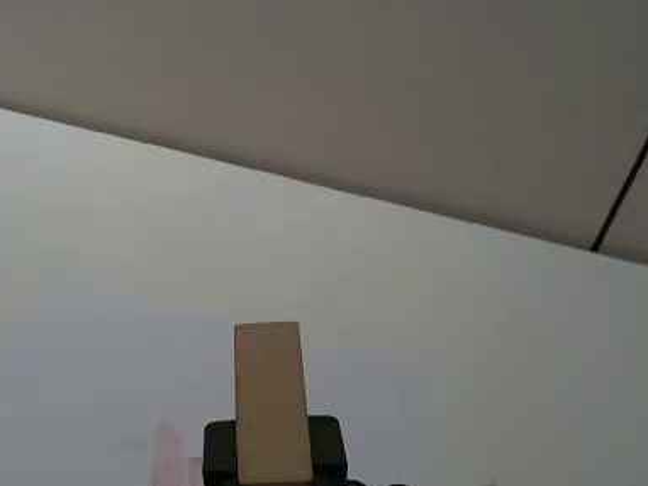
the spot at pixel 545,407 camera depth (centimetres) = 32.9
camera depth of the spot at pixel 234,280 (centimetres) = 36.2
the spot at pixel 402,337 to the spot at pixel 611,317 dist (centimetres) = 12.4
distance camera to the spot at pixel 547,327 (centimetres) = 37.2
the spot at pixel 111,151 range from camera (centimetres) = 43.7
